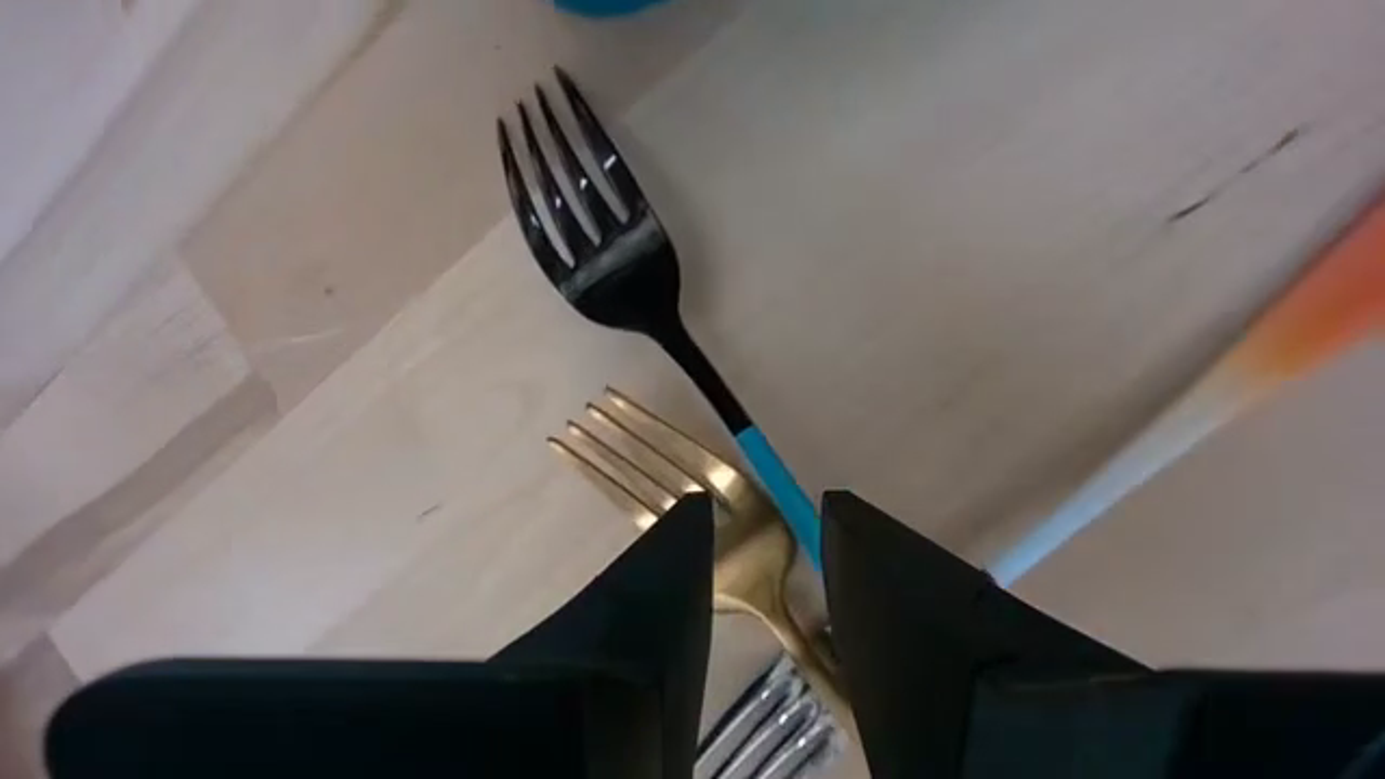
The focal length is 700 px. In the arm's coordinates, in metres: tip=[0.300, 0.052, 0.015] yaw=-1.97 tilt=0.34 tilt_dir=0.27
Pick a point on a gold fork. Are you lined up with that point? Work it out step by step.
Gold fork: at (648, 453)
Where the gripper would land: (779, 488)
Gap right in the picture: about -0.026 m
Gap up in the picture: about 0.005 m
Picture right, in the arm's axes = (cos(yaw), sin(yaw)) = (cos(-1.97), sin(-1.97)) = (-0.389, -0.921)
Picture up, in the arm's axes = (-sin(yaw), cos(yaw)) = (0.921, -0.389)
Move = gap right * picture right + gap up * picture up = -0.026 * (-0.389, -0.921) + 0.005 * (0.921, -0.389) = (0.015, 0.022) m
New position = tip + move = (0.300, 0.052) + (0.015, 0.022) = (0.315, 0.074) m
Distance to move = sqrt(0.015^2 + 0.022^2) = 0.027 m
Lined up (within 0.02 m)? 0.027 >= 0.02, so no
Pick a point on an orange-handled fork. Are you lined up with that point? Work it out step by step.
Orange-handled fork: at (1277, 345)
Where the gripper would land: (779, 488)
Gap right in the picture: about 0.080 m
Gap up in the picture: about 0.026 m
Picture right, in the arm's axes = (cos(yaw), sin(yaw)) = (cos(-1.97), sin(-1.97)) = (-0.389, -0.921)
Picture up, in the arm's axes = (-sin(yaw), cos(yaw)) = (0.921, -0.389)
Move = gap right * picture right + gap up * picture up = 0.080 * (-0.389, -0.921) + 0.026 * (0.921, -0.389) = (-0.007, -0.084) m
New position = tip + move = (0.300, 0.052) + (-0.007, -0.084) = (0.293, -0.032) m
Distance to move = sqrt((-0.007)^2 + (-0.084)^2) = 0.084 m
Lined up (within 0.02 m)? 0.084 >= 0.02, so no
